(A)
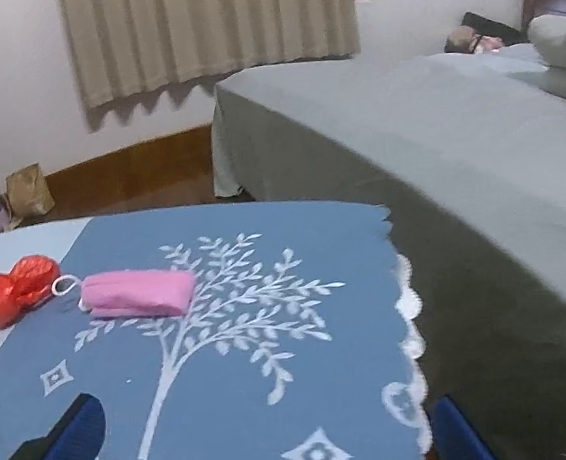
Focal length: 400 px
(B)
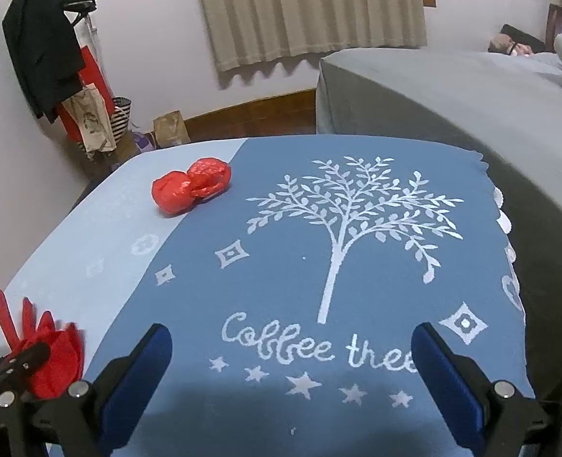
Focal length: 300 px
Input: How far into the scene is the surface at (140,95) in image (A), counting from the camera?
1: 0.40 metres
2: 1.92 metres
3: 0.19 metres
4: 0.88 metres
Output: 2
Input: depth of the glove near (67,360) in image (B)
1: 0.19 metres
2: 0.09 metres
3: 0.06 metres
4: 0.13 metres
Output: 1
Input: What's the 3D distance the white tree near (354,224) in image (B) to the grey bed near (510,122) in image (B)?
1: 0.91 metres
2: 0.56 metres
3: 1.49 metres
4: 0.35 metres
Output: 2
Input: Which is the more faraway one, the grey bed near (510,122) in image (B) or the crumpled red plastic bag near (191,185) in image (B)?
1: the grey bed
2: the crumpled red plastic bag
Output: 1
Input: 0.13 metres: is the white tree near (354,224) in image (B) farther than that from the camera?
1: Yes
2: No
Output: 1
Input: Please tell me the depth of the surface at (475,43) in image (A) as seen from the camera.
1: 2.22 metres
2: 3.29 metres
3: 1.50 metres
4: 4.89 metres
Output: 1
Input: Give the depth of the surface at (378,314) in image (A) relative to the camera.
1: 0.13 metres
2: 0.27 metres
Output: 2
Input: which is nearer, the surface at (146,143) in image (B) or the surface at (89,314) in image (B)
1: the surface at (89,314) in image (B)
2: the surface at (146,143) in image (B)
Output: 1
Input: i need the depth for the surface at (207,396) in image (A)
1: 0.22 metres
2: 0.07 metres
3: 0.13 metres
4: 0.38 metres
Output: 1
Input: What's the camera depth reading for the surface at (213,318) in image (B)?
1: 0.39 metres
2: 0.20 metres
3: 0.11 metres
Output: 2
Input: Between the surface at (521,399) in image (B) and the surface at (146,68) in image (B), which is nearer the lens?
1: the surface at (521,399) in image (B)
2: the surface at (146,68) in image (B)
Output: 1
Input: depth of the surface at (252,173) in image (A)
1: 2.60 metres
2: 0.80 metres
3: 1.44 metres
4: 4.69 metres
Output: 3
